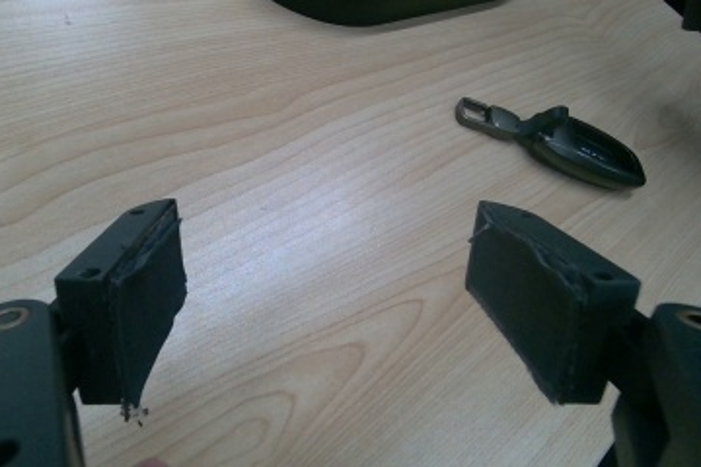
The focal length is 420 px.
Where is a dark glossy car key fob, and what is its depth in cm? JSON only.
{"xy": [561, 141], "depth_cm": 26.3}
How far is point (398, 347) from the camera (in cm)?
18.4
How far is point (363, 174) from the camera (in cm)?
22.3
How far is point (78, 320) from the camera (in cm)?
7.2
